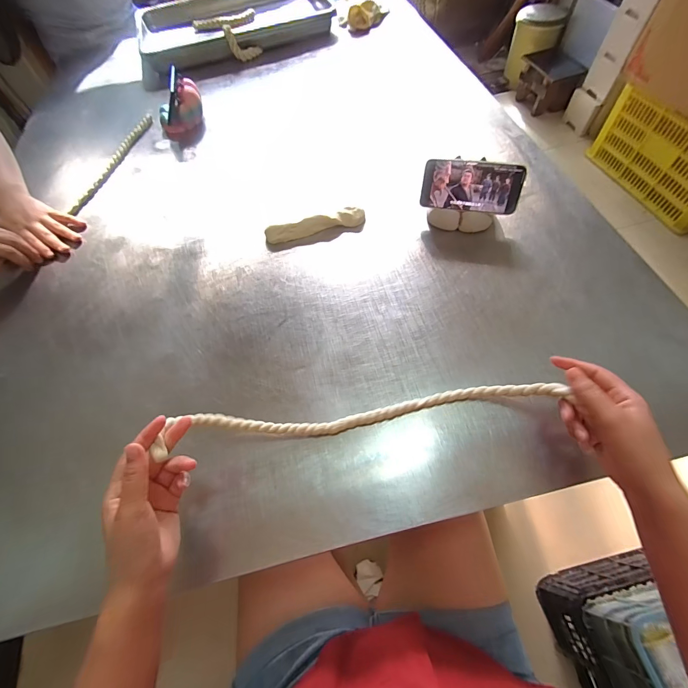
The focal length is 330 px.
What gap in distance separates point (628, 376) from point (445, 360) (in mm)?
238

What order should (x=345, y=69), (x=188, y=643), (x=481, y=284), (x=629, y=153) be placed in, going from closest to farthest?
1. (x=481, y=284)
2. (x=345, y=69)
3. (x=188, y=643)
4. (x=629, y=153)

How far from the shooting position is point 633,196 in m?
1.484

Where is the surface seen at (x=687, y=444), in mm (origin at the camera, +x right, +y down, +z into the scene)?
(414, 121, 397)

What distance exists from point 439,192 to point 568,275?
0.242 m

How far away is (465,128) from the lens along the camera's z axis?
0.756m

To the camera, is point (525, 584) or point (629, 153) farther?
point (629, 153)

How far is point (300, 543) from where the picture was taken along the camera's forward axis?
0.362 metres

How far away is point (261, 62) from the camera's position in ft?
3.173

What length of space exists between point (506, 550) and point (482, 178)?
0.924 m

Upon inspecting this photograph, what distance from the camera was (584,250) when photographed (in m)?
0.535

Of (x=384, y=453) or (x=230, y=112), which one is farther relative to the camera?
(x=230, y=112)

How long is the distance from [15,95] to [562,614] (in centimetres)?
240.3

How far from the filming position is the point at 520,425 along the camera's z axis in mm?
408

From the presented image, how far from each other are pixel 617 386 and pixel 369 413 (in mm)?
266

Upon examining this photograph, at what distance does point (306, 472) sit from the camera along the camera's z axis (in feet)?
1.292

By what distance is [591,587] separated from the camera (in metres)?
0.723

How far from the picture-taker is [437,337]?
46.7 centimetres

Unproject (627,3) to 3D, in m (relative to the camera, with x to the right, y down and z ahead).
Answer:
(1.285, -1.541, 1.490)

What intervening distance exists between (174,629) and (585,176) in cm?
253.9

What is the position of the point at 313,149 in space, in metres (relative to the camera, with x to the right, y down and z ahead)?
(-0.075, -0.480, 0.815)

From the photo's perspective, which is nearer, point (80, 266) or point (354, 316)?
point (354, 316)

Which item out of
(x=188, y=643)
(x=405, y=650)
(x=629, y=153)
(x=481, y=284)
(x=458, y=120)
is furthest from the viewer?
(x=629, y=153)
